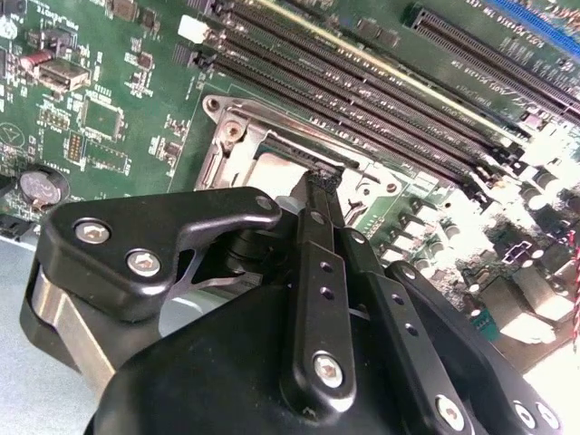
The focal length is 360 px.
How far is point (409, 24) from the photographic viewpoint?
0.441 ft

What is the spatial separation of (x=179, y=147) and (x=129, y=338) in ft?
0.398

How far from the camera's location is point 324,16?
0.139 metres

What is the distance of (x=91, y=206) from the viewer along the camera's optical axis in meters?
0.074

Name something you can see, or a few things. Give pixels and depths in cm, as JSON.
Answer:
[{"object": "cpu", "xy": [271, 170], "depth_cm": 16.8}]

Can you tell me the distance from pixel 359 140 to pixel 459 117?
0.044 m

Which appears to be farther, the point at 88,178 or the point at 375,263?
the point at 88,178

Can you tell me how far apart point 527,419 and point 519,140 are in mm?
107

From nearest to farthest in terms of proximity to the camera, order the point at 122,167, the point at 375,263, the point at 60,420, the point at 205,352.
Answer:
the point at 205,352, the point at 375,263, the point at 60,420, the point at 122,167

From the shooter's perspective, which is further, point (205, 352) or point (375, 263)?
point (375, 263)

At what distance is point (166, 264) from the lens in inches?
2.90

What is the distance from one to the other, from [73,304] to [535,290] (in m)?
0.214

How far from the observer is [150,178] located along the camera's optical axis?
183 millimetres

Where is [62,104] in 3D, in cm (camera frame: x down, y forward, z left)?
(-5.1, 16.3, 10.5)

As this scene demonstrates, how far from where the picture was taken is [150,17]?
141mm

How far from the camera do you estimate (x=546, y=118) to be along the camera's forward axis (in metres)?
0.158

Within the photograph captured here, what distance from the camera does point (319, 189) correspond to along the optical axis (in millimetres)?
148

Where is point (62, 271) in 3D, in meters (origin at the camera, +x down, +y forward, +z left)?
(0.011, 0.067, 0.043)
